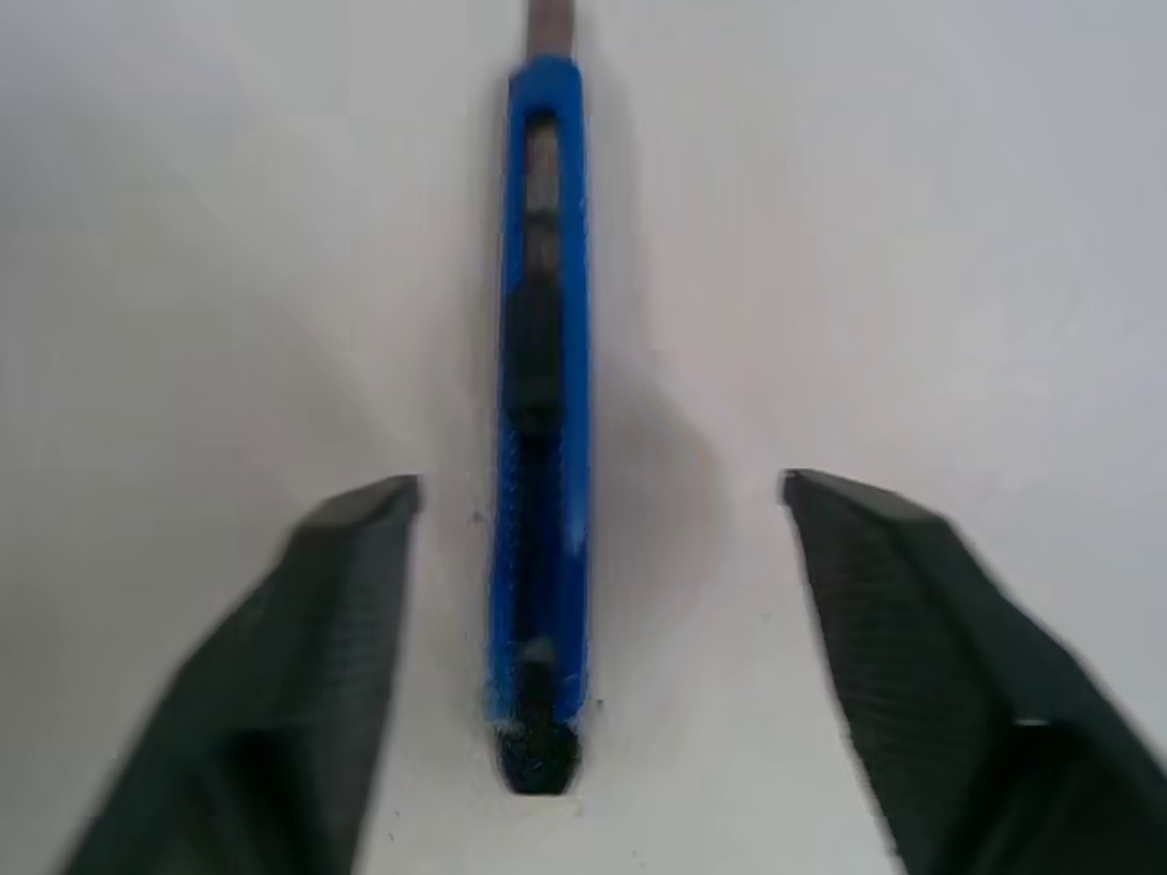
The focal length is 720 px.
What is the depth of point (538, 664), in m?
0.10
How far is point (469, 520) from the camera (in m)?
0.12
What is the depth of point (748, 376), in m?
0.12
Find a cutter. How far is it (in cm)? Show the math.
Pixel: (542, 403)
Endpoints: (498, 396), (589, 397)
Span in the image = √((589 - 498)² + (397 - 396)²) = 91 px
Real span ≈ 1.4 cm
Distance = focal length × real span / span in the image = 720 × 1.4 / 91 = 11.1 cm
